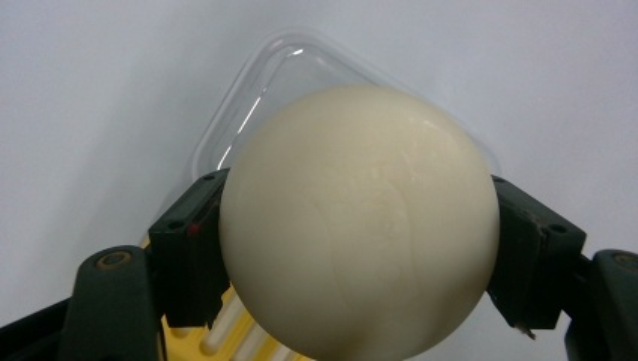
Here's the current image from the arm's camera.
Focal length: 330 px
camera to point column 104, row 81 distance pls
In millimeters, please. 172 mm
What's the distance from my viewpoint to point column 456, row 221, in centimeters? 7.2 cm
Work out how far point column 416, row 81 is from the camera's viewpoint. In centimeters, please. 16.7 cm
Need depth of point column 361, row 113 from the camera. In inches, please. 2.8 in
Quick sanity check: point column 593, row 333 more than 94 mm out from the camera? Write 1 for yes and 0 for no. 0
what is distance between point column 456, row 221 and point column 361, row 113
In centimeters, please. 3.2 cm
